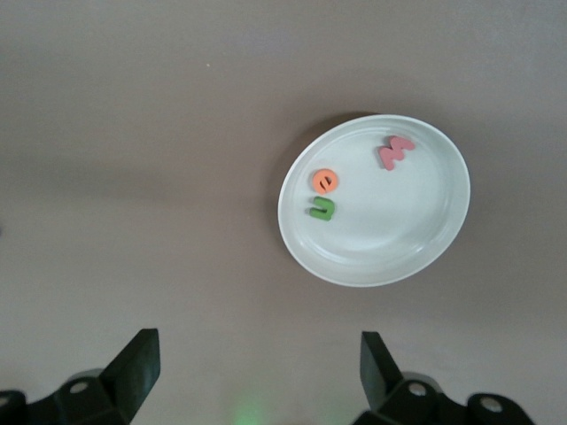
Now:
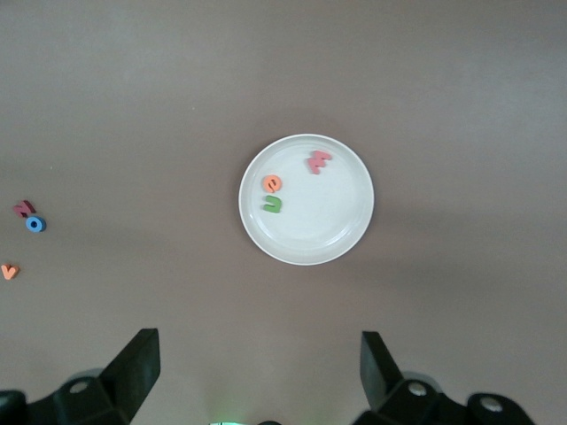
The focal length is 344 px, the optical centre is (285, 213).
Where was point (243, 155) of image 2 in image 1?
[283, 139]
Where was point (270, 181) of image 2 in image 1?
[323, 178]
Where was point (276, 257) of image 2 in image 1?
[322, 275]
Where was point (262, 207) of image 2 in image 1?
[308, 212]
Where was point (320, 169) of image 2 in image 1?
[395, 163]
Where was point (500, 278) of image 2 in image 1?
out of view
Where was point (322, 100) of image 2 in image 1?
[412, 56]
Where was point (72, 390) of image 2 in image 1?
on the gripper
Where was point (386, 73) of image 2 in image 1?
[523, 13]
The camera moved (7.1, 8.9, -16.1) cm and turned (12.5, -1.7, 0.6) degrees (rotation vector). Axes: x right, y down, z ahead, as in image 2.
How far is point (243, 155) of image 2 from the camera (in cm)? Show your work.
Same point in image 1: (283, 139)
Lens distortion: small
Without the rotation = (283, 139) rotated by (-12.5, 1.7, -0.6) degrees = (293, 215)
Disparity in y = 215 - 155 = 60 px
Pixels from centre = 215 - 213 = 2 px
Depth = (focal length * move down - pixels from centre * move ahead) / disparity = (344 * 8.9 - 2 * (-16.1)) / 60 = (3061.6 - (-32.2)) / 60 = 3093.8 / 60 = 51.6 cm
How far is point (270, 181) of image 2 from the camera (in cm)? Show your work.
Same point in image 1: (323, 178)
Lens distortion: small
Without the rotation = (323, 178) rotated by (-12.5, 1.7, -0.6) degrees = (333, 253)
Disparity in y = 253 - 181 = 72 px
Pixels from centre = 253 - 213 = 40 px
Depth = (focal length * move down - pixels from centre * move ahead) / disparity = (344 * 8.9 - 40 * (-16.1)) / 72 = (3061.6 - (-644)) / 72 = 3705.6 / 72 = 51.5 cm
